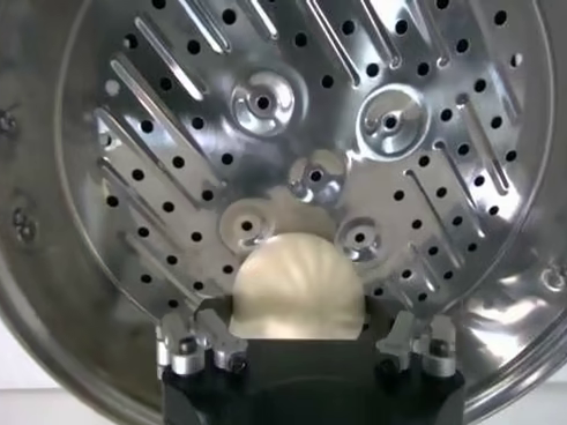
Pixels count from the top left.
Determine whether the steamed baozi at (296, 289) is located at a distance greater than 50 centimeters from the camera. Nope
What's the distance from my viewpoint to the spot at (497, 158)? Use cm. 22.7 centimeters
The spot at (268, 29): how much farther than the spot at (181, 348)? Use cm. 4.5 centimeters
